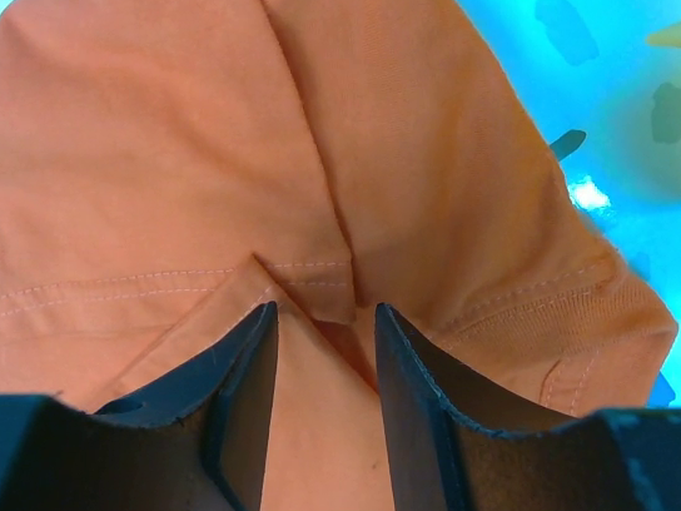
What's the z-distance of the surface at column 46, row 38 from the camera?
Answer:
roughly 0.133 metres
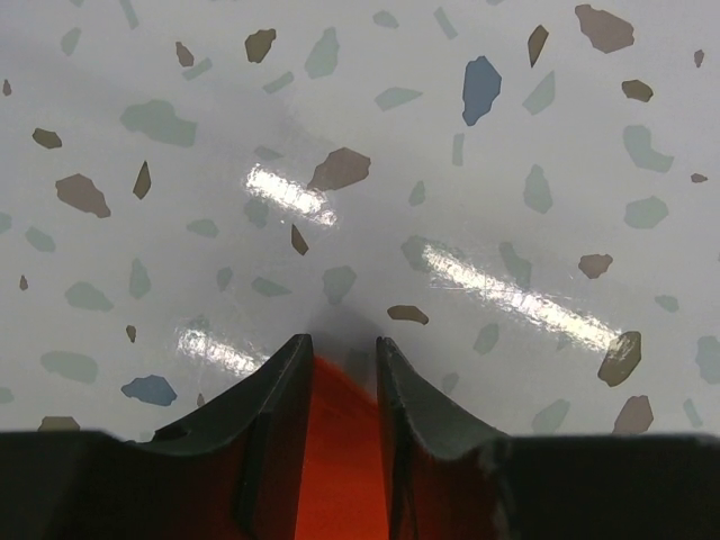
What's the z-distance of the surface at column 576, row 423 from the camera?
Answer:
roughly 0.153 metres
